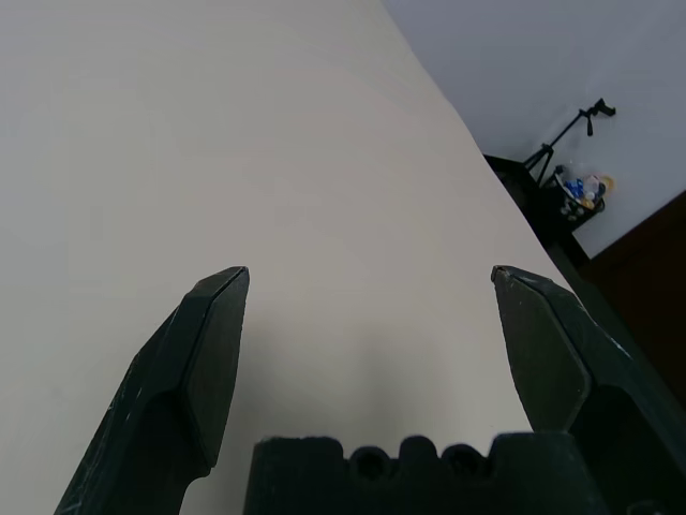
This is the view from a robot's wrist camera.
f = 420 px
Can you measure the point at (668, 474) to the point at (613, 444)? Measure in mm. 11 mm
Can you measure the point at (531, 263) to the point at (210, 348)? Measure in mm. 253 mm
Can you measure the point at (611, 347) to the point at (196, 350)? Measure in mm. 82 mm
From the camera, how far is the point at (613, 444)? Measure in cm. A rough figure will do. 7 cm
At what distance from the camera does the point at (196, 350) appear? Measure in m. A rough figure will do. 0.08 m
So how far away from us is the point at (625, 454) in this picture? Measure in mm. 71 mm
